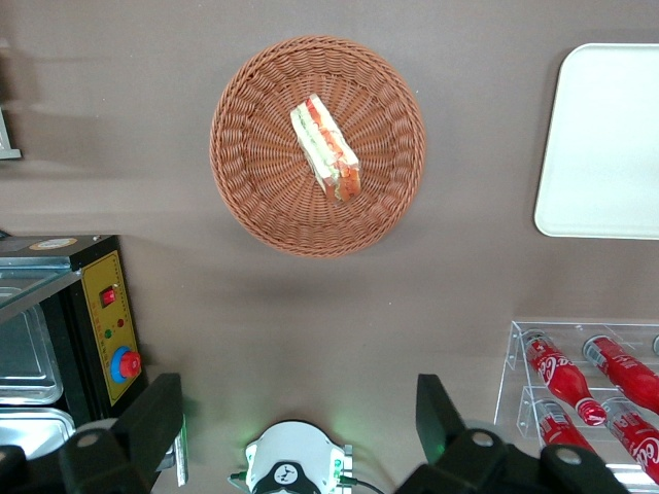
the round reddish-brown basket seen at (258, 154) depth:
23.2 inches.
the sandwich seen at (326, 147)-the surface at (372, 357) closer to camera:
The sandwich seen at (326, 147).
real distance the cream tray seen at (607, 144) to the sandwich seen at (326, 147):
16.1 inches.
